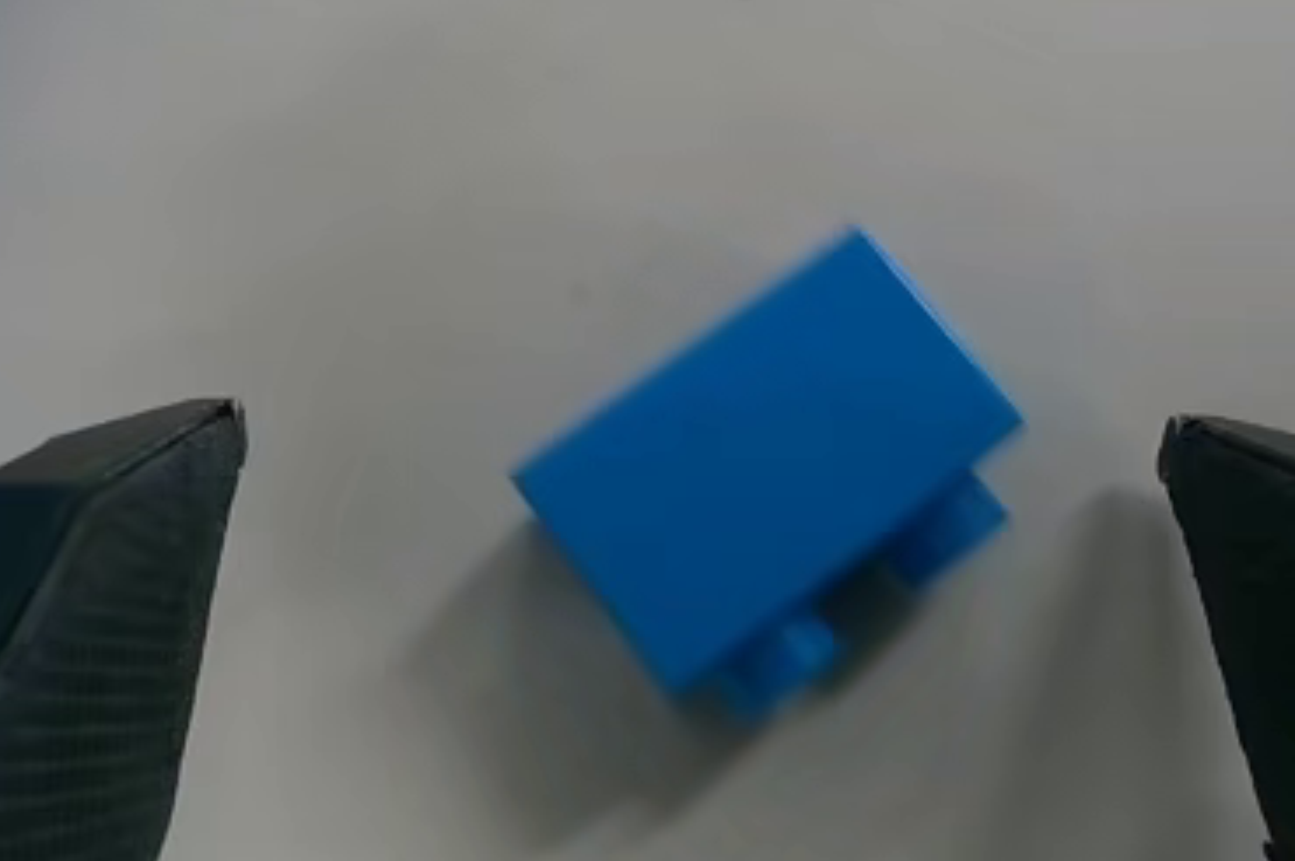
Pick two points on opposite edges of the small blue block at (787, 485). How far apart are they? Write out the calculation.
Physical size: about 3.0 cm
Opposite edges: (614, 614), (966, 354)
Apparent size = sqrt((966 - 614)^2 + (614 - 354)^2) = 438 px
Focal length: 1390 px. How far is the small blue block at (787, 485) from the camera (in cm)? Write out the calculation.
Distance from the camera = focal length * physical size / apparent size = 1390 * 3.0 / 438 = 9.5 cm
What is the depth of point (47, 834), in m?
0.068
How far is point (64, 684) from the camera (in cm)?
6.9
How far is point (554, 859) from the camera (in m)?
0.103
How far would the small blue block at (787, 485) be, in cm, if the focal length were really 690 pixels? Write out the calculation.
Distance from the camera = focal length * physical size / apparent size = 690 * 3.0 / 438 = 4.7 cm
